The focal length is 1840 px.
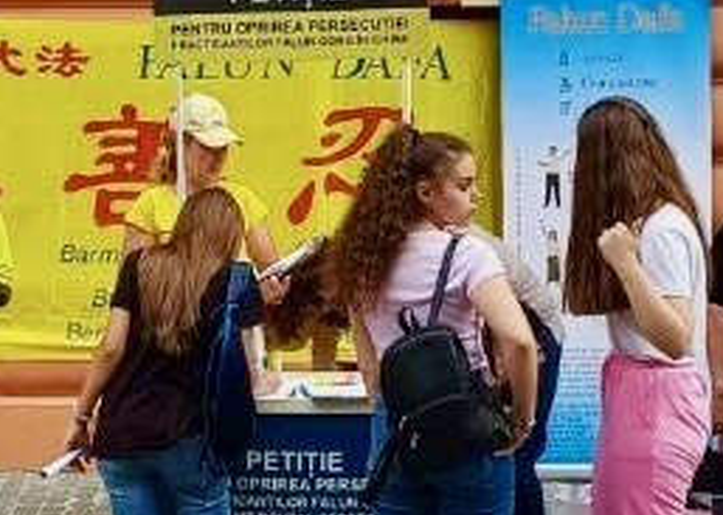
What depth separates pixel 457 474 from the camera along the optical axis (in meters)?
4.36

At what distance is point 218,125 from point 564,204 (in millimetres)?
2668

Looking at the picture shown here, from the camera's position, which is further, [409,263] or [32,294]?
[32,294]

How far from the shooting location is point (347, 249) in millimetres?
4481

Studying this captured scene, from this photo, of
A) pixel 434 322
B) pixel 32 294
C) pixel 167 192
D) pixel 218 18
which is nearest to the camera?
pixel 434 322

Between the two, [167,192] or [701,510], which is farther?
[167,192]

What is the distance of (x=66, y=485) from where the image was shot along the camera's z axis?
8.04 metres

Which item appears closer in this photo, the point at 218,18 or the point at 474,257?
the point at 474,257

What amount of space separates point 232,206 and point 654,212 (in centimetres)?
109

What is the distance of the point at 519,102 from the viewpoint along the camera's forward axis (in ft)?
26.6

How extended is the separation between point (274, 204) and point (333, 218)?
10.7 inches

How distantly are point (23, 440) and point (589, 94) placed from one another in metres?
2.95

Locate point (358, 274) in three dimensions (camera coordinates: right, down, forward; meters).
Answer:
(-0.01, 0.04, 4.44)

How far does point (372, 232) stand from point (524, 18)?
383 centimetres

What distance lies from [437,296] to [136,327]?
34.4 inches

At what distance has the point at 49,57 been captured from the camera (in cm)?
815

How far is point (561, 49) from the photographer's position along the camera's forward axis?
8099 mm

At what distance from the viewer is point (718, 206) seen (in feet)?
27.2

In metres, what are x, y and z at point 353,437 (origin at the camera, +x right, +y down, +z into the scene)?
(-0.02, 0.49, 5.03)

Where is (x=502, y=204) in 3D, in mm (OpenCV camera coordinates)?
(621, -237, 8201)

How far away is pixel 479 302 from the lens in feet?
14.3

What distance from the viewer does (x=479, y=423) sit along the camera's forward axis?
4.27 m

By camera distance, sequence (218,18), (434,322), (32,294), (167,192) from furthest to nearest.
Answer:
(32,294) → (167,192) → (218,18) → (434,322)
